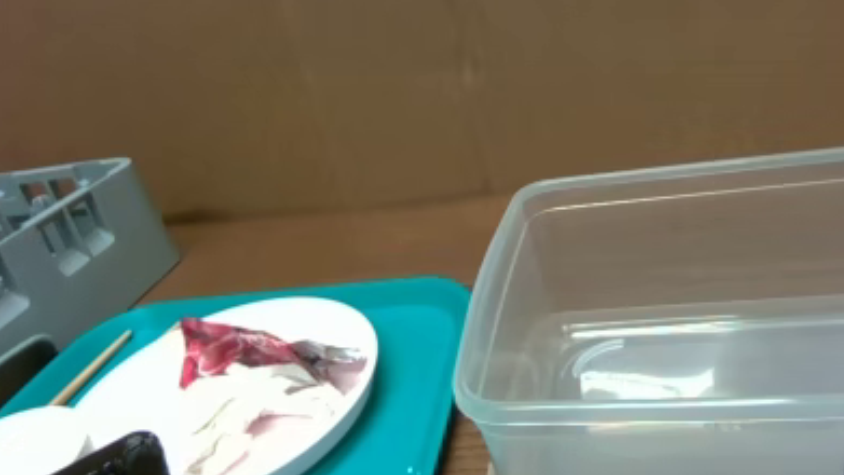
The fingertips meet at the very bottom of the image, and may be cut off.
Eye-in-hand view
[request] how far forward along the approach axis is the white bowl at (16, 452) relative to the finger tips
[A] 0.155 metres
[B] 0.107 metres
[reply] A
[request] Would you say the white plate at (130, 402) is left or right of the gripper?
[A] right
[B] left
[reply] B
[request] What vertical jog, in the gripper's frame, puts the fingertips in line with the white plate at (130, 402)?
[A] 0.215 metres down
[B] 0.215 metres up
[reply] A
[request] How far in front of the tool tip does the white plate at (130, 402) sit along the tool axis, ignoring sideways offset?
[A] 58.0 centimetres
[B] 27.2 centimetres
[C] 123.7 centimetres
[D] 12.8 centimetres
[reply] B
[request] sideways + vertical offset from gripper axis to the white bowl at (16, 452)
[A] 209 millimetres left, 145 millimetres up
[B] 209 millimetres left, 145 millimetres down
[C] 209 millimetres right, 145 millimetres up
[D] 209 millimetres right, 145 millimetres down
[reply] B
